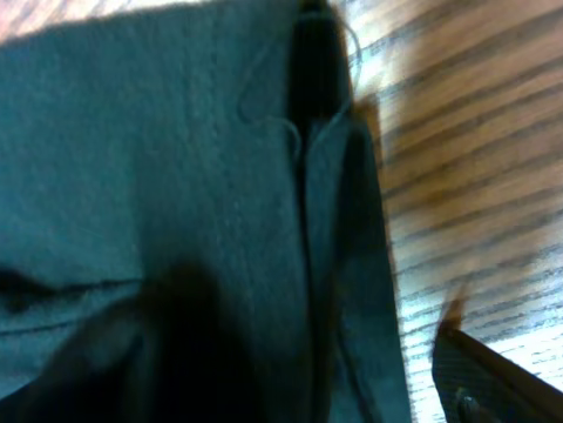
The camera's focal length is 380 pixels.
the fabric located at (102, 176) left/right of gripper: left
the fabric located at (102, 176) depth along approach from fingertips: 0.7 centimetres
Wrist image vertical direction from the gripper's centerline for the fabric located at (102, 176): up
